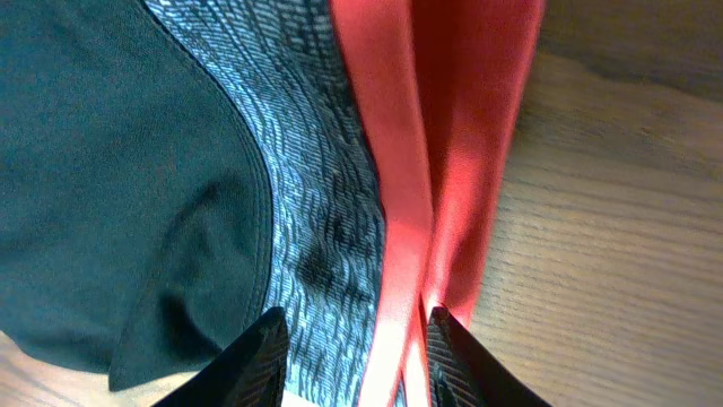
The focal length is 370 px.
I need the distance from the fingertips to the grey waistband located at (328, 193). In mm, please. Format: JSON
=> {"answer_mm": 51}
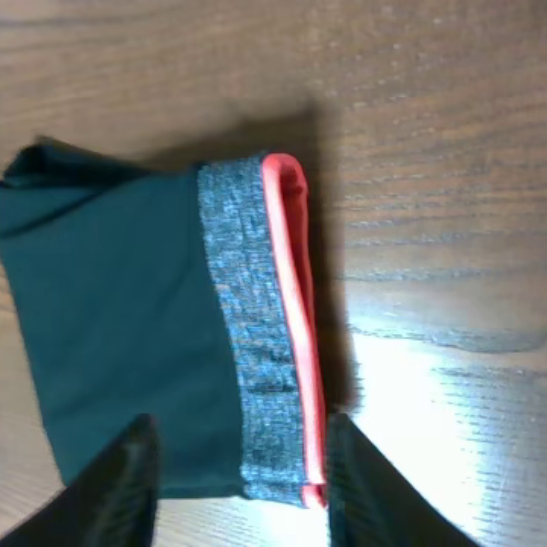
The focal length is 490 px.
I need the distance from the fingertips to the waistband located at (271, 395). In mm, please. Format: JSON
=> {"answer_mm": 160}
